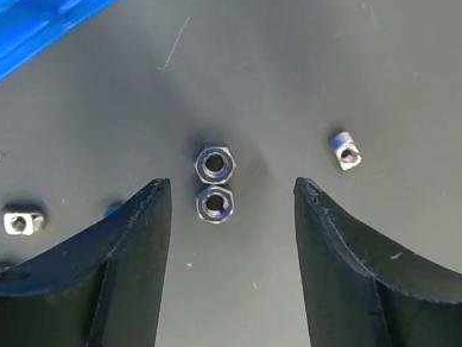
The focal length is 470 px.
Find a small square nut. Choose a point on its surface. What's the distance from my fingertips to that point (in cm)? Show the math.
Where the fingertips would meet: pixel (231, 190), depth ≈ 14.9 cm
Small square nut: pixel (25, 224), depth ≈ 16.4 cm
Ahead = object depth - fingertip depth = 16.4 - 14.9 = 1.5 cm
Right of the fingertips ≈ -7.3 cm
Down from the fingertips ≈ 1.4 cm
Straight-line distance = sqrt(ahead^2 + right^2 + down^2) = sqrt(1.5^2 + (-7.3)^2 + 1.4^2) = 7.6 cm
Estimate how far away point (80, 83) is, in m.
0.159
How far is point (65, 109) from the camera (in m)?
0.160
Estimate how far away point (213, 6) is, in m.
0.159
